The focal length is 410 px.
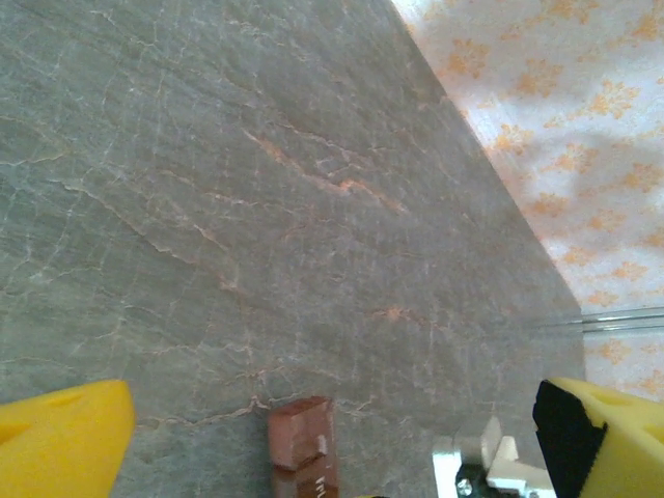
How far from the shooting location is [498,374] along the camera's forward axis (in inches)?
18.43

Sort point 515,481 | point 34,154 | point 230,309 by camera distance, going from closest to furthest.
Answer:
point 515,481 < point 34,154 < point 230,309

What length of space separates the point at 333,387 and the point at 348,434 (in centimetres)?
3.4

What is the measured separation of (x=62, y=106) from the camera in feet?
0.622

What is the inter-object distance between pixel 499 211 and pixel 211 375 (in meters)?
0.500

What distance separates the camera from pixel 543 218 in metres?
0.681

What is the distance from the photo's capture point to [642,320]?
0.783 m

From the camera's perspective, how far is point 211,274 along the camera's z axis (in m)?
0.227

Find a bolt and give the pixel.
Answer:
(465,486)

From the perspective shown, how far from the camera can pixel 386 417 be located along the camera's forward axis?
1.013 ft

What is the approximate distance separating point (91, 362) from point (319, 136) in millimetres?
224

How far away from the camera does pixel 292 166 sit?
0.293m

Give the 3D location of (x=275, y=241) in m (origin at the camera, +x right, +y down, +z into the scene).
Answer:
(-0.034, -0.006, 0.266)

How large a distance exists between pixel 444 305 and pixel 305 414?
23.3cm

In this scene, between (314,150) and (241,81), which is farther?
(314,150)

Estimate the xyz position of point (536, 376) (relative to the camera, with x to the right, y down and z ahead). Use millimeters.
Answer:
(288, 173, 555)

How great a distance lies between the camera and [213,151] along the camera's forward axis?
24.6 cm

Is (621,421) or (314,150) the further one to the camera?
(314,150)
